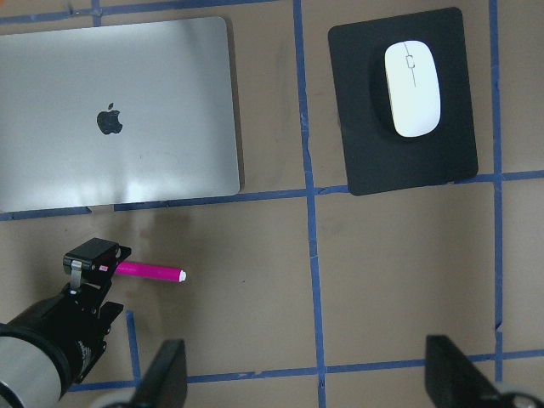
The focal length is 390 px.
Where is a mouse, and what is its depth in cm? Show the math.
Pixel: (410, 68)
Edges: (406, 41), (420, 135)
Apparent span = √((420 − 406)² + (135 − 41)²) = 95 px
True span ≈ 11.2 cm
Distance from the camera = focal length × true span / apparent span = 390 × 11.2 / 95 = 46.0 cm
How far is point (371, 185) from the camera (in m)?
0.500
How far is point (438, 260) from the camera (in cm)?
51.2
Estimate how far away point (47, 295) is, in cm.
51.3
